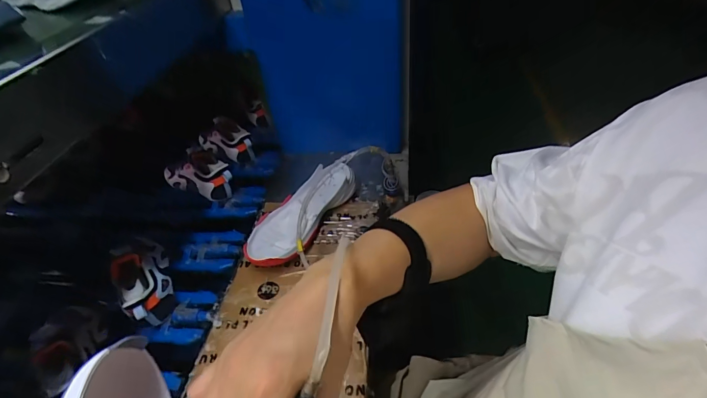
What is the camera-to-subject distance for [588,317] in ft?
0.772

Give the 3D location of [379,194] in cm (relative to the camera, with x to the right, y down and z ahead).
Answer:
(4.9, -0.9, 70.5)

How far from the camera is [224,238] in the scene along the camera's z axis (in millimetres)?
703

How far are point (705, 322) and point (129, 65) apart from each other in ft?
3.103

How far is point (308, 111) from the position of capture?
859mm

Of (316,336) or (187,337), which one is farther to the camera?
(187,337)

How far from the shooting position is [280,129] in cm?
89.0

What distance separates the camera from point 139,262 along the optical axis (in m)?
0.570

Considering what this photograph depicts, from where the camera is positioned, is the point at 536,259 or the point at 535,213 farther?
the point at 536,259

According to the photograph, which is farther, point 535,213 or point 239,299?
point 239,299

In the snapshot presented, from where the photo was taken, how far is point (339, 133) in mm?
976

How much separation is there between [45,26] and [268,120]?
480 mm

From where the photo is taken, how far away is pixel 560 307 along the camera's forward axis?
0.295m

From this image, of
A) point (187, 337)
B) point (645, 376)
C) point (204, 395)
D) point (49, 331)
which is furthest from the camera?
point (187, 337)

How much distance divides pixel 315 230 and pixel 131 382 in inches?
15.70

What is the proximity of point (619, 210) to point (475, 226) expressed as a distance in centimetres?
13.4

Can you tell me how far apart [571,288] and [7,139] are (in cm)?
107.2

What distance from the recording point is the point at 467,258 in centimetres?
37.2

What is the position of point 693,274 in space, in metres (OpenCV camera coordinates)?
(0.166, 0.037, 0.184)

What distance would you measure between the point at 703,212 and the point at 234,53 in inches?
27.39

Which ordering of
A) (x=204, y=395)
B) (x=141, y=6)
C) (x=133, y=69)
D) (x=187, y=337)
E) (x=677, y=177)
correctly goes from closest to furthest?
(x=677, y=177), (x=204, y=395), (x=187, y=337), (x=141, y=6), (x=133, y=69)

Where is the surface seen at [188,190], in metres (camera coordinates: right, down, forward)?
(-0.344, -0.018, 0.782)

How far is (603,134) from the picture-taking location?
0.889ft
